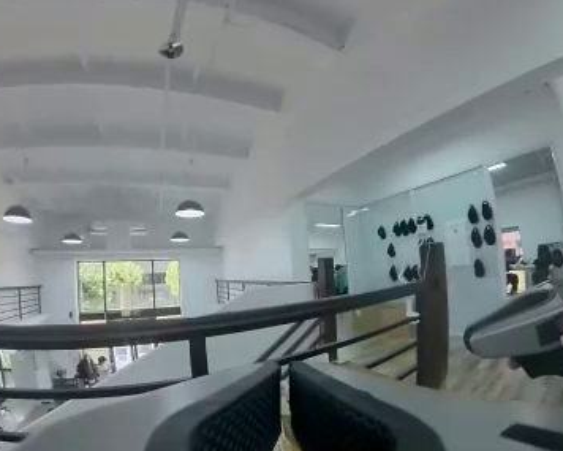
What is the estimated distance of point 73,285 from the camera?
5192 millimetres

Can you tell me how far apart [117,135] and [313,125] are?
134.05 inches

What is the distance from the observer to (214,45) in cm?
243.7

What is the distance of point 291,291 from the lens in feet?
8.668

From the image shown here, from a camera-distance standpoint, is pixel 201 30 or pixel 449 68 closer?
pixel 449 68

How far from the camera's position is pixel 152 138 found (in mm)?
4003

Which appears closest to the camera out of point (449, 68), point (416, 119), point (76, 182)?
point (449, 68)

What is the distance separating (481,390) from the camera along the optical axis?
1388 millimetres

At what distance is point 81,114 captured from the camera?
3.024 m

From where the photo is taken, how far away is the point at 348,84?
7.643ft

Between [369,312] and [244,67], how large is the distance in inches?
166.41

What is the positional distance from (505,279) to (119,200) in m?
7.866

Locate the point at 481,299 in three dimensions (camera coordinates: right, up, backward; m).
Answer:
(2.764, -0.977, -2.621)

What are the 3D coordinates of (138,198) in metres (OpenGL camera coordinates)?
(-3.714, 0.748, -5.729)

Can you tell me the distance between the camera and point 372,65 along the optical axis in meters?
2.029

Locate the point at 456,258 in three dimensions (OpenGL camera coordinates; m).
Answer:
(2.557, -0.447, -3.016)

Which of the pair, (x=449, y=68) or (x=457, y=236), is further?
(x=457, y=236)

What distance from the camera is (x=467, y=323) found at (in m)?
2.766

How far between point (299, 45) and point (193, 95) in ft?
5.543

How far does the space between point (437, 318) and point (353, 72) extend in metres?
2.444

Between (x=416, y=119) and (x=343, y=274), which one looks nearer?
(x=416, y=119)

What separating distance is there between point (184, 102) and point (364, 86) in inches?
102.52

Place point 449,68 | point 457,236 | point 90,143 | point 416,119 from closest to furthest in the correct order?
point 449,68 < point 416,119 < point 457,236 < point 90,143
